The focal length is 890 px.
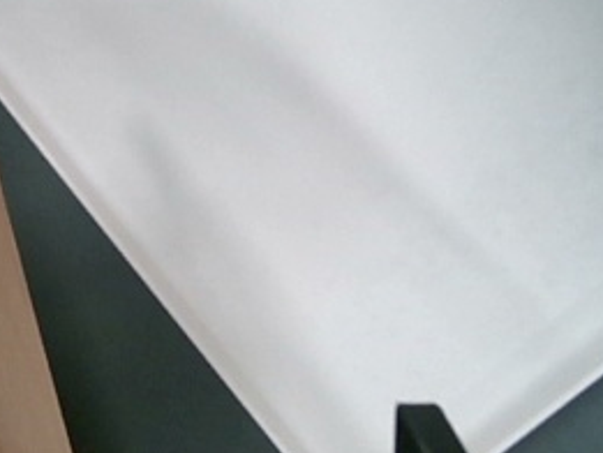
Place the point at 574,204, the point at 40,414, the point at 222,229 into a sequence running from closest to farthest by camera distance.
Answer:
1. the point at 40,414
2. the point at 574,204
3. the point at 222,229

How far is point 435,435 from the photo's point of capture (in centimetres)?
13.4

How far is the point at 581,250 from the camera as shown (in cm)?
37.6

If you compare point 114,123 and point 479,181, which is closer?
point 479,181

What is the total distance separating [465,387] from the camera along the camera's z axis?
15.39 inches

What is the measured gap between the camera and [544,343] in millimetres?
383

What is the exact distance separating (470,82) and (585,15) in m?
0.052

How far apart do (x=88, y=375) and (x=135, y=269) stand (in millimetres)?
57

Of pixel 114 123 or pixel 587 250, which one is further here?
pixel 114 123

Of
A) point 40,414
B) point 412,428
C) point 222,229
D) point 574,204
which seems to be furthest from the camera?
point 222,229

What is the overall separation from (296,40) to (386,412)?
0.541 feet

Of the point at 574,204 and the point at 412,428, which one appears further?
the point at 574,204

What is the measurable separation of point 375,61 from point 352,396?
14.5 cm

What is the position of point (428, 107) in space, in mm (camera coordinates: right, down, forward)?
(53, -51, 383)

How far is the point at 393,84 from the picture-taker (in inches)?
15.18

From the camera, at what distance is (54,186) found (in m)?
0.425

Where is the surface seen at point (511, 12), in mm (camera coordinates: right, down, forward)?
(86, -89, 373)

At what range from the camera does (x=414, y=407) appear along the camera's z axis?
143mm

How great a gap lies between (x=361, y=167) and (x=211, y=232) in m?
0.074

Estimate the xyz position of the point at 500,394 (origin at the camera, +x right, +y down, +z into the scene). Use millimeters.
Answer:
(79, 67, 388)

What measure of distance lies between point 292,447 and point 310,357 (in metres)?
0.041

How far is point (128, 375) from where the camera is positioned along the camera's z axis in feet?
1.392

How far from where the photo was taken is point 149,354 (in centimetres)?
42.1
